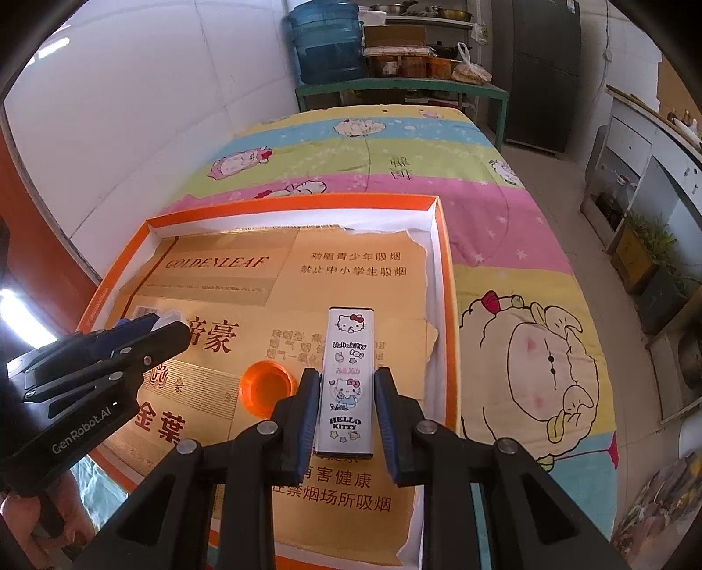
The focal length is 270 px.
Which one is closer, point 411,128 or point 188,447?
point 188,447

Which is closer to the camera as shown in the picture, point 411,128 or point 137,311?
point 137,311

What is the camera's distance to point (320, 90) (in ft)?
2.538

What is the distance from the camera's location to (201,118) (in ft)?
1.228

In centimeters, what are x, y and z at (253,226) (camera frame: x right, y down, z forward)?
(-8.6, -7.1, 22.4)

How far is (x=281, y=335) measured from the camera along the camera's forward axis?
0.158 meters

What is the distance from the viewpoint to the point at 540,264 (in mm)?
175

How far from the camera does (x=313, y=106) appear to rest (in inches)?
36.85

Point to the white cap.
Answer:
(168, 317)

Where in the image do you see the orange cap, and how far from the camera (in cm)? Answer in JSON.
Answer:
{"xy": [266, 387], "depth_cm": 13.5}

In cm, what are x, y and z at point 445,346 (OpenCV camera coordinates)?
(4.8, 2.0, 12.7)

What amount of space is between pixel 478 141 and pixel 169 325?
17.45 inches

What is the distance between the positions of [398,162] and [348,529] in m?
0.337

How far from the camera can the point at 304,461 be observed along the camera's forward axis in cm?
7.2

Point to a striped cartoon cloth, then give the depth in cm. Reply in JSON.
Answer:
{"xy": [503, 211], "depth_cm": 21.5}

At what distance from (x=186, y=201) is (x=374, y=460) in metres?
0.373

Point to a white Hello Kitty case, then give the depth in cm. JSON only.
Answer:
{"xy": [349, 351], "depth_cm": 13.5}

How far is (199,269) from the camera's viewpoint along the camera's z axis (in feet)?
0.680

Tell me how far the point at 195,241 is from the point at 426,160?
0.905 ft

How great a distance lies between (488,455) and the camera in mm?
67

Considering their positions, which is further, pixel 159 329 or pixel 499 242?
pixel 499 242
